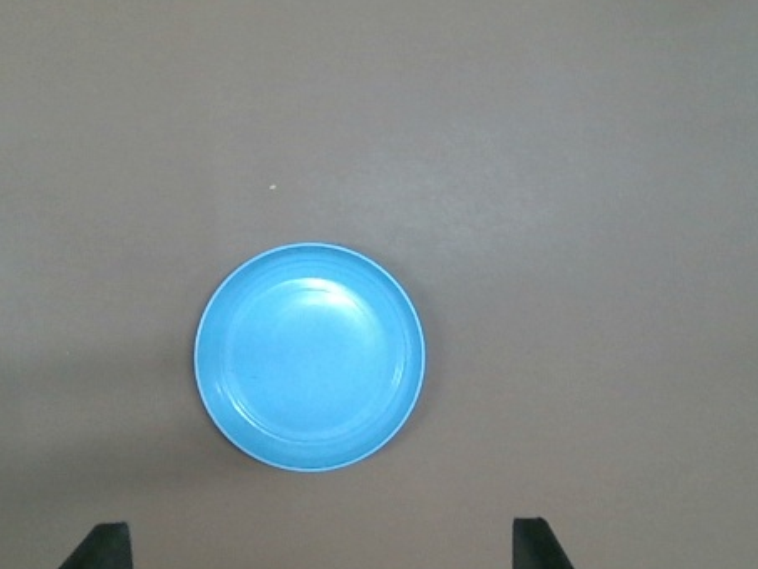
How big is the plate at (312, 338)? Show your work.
True size ≈ 19.7 cm
Edges: (194, 357), (424, 357)
Size in pixels = 424 - 194 = 230 px
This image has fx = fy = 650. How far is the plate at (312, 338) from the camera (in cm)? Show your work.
Distance = focal length · true size / size in pixels = 650 · 19.7 / 230 = 55.7 cm
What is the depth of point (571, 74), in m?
0.580
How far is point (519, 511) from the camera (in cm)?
59.8
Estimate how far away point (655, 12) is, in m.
0.582
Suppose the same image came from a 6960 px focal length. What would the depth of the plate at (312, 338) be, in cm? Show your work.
Distance = focal length · true size / size in pixels = 6960 · 19.7 / 230 = 596.1 cm
